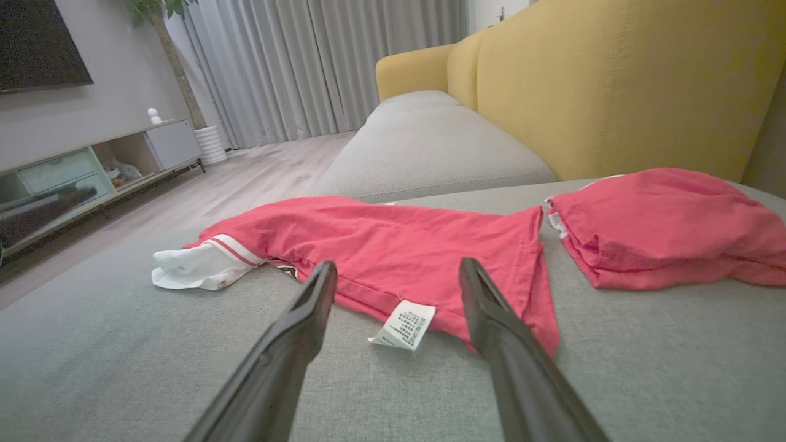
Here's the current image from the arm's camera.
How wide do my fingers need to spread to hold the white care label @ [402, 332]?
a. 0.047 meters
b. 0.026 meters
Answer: b
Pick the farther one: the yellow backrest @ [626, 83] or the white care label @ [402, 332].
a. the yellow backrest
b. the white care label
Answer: a
